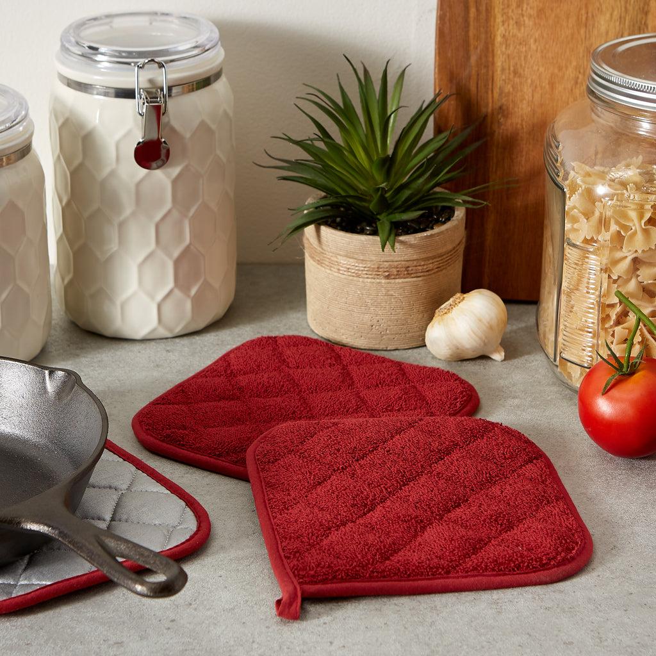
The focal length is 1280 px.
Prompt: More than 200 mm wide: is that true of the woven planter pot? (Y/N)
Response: N

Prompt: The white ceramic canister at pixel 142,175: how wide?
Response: 131 mm

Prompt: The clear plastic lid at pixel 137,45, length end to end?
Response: 116 mm

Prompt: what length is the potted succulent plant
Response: 211 mm

